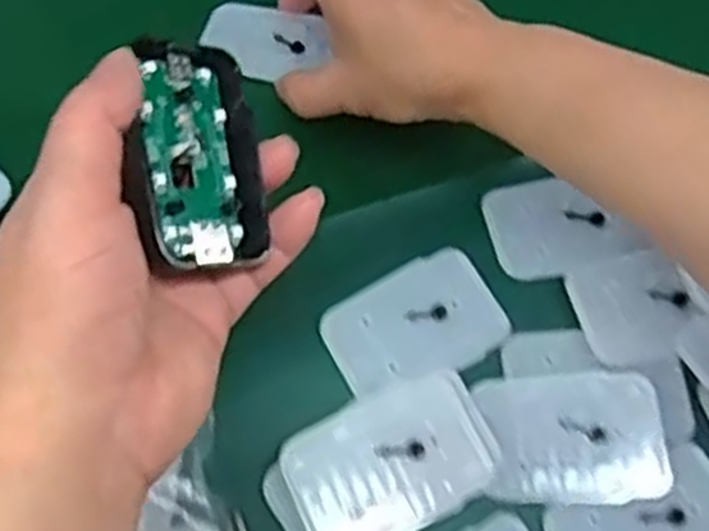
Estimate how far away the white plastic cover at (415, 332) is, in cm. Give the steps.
Opposite edges: (340, 373), (489, 289)
Actual size ≈ 6.9 cm
Apparent size = √((489 - 340)² + (373 - 289)²) = 171 px
Focal length ≈ 980 px
Depth = focal length × actual size / apparent size = 980 × 6.9 / 171 = 39.5 cm
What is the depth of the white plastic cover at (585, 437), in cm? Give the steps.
Opposite edges: (475, 404), (659, 404)
Actual size ≈ 6.9 cm
Apparent size = 659 - 475 = 184 px
Depth = focal length × actual size / apparent size = 980 × 6.9 / 184 = 36.8 cm
